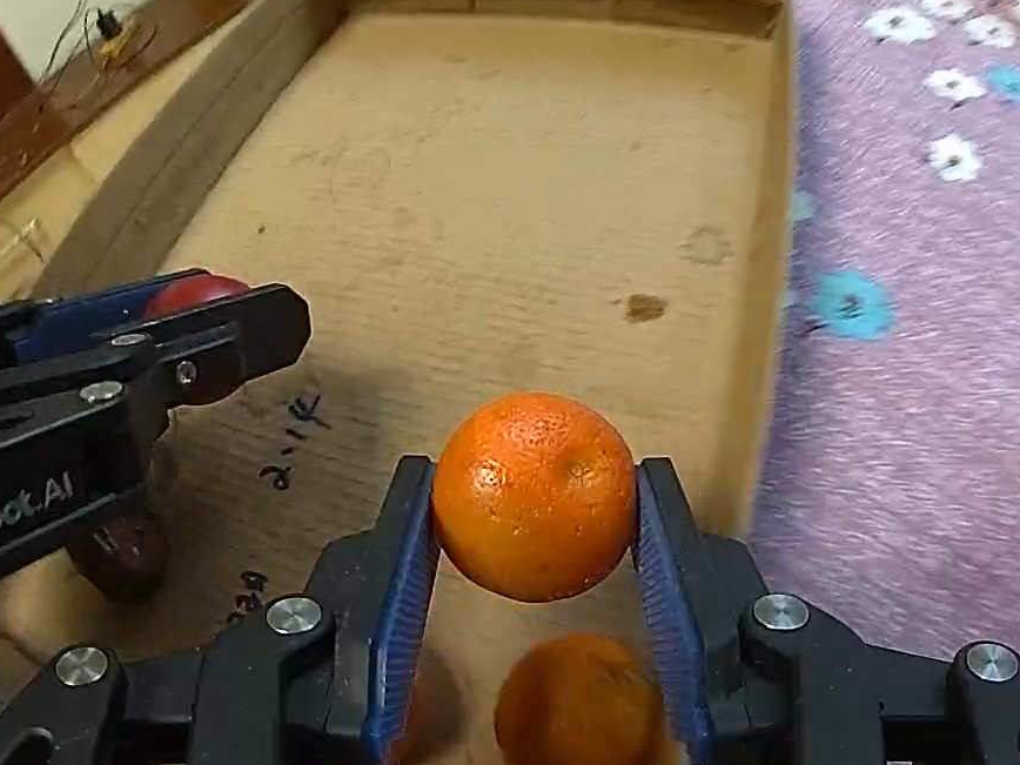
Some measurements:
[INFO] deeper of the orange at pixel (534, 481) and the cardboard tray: the cardboard tray
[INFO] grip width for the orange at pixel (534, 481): 3.1 centimeters
